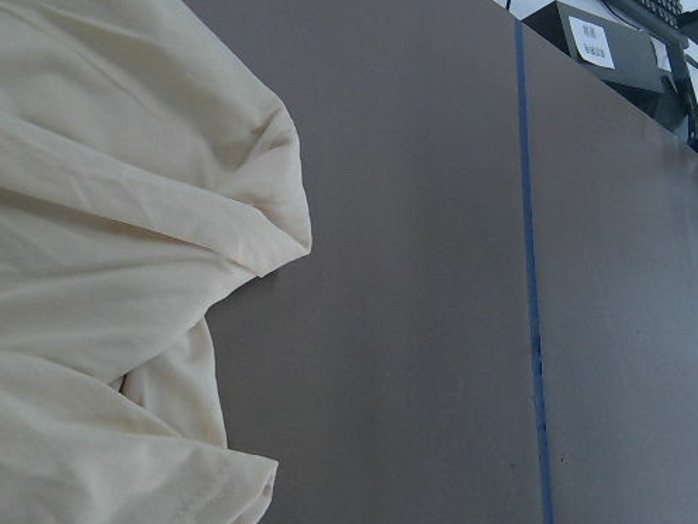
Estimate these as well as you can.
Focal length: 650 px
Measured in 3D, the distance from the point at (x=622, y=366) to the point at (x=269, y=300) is 13.3 inches.
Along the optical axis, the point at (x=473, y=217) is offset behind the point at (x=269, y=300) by 4.9 inches.
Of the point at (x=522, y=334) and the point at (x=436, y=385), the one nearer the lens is the point at (x=436, y=385).
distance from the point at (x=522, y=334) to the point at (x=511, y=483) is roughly 3.9 inches
